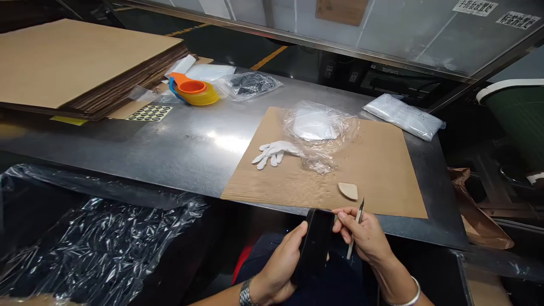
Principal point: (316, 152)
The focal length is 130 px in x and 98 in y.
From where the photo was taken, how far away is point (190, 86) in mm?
449

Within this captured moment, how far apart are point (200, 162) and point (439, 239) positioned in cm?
69.0

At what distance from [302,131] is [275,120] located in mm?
114

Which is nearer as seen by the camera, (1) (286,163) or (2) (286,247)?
(2) (286,247)

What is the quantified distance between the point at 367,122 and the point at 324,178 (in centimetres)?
33.9

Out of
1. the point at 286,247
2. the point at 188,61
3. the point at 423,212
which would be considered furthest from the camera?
the point at 188,61

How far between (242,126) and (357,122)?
380 millimetres

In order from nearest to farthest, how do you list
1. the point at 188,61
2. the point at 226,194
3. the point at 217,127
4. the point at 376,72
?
1. the point at 226,194
2. the point at 217,127
3. the point at 188,61
4. the point at 376,72

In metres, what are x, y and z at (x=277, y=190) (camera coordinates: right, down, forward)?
(-0.102, 0.133, 0.356)

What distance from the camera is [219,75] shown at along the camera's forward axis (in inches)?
21.75

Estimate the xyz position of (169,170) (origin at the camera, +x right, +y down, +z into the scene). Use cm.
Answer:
(-38.7, 6.3, 35.6)

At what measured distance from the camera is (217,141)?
415 millimetres

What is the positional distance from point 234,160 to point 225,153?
43 mm

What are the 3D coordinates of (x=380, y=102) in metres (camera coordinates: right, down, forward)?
(0.271, -0.281, 0.566)

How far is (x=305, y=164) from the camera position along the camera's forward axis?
1.256ft

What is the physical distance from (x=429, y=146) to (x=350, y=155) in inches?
13.46

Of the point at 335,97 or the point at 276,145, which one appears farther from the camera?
the point at 335,97

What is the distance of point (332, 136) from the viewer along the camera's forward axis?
18.25 inches

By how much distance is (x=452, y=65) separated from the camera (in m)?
0.464

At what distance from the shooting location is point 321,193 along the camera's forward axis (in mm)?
365

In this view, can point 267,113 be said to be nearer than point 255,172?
No

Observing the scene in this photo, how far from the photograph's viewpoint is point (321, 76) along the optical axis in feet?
2.732

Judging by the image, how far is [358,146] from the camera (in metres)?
0.466
